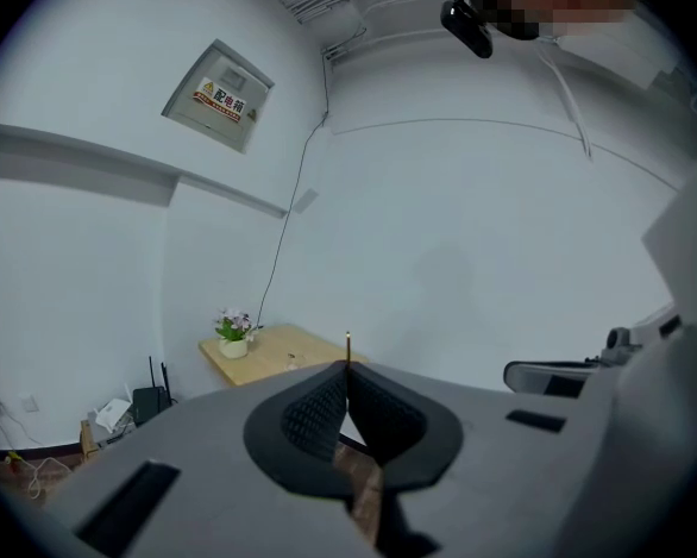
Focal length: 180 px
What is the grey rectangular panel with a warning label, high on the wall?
It is an electrical distribution box.
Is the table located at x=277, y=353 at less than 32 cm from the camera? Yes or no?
no
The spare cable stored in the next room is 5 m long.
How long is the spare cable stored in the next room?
The spare cable is 5 m long.
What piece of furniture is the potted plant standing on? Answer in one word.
Table
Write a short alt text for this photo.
A wide-angle view past a dark gripper toward a white-walled room with a potted plant in the corner.
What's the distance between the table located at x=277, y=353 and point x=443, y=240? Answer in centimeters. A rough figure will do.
96
